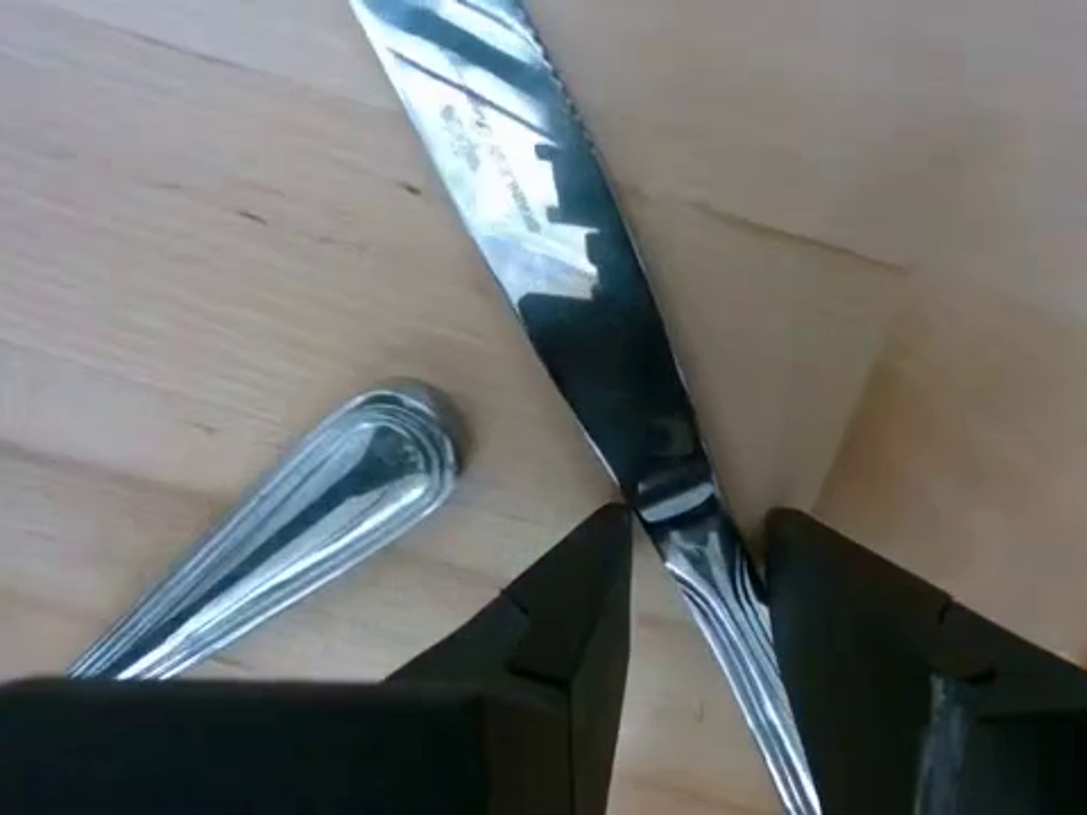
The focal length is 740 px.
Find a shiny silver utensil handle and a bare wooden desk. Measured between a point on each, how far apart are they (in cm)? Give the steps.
Shiny silver utensil handle: pixel (309, 533), depth ≈ 11.1 cm
Bare wooden desk: pixel (82, 295), depth ≈ 10.6 cm
Difference across the image ≈ 4.7 cm
Depth difference = 11.1 - 10.6 = 0.5 cm
Distance = √(difference across the image² + depth difference²) = √(4.7² + 0.5²) = 4.7 cm
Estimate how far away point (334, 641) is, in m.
0.122
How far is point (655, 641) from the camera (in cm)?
11.7
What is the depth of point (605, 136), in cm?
9.4
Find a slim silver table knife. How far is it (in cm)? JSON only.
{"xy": [583, 340], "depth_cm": 10.0}
